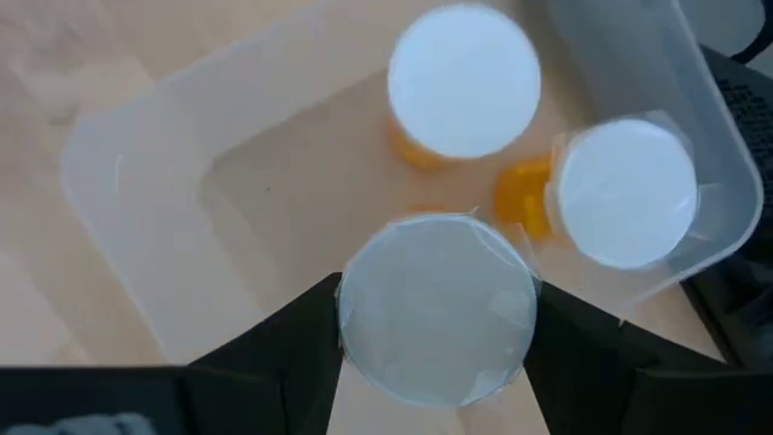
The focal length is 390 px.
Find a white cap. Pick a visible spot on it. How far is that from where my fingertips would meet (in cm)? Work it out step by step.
Where the fingertips would meet: at (425, 286), depth ~ 10.9 cm
White cap: at (465, 62), depth ~ 11.1 cm
Ahead = object depth - fingertip depth = 11.1 - 10.9 = 0.2 cm
Right of the fingertips ~ 1.2 cm
Down from the fingertips ~ -6.3 cm
Distance = sqrt(ahead**2 + right**2 + down**2) = sqrt(0.2**2 + 1.2**2 + (-6.3)**2) = 6.4 cm
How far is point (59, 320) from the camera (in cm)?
17.2
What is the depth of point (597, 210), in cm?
11.5
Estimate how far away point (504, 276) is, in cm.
8.7
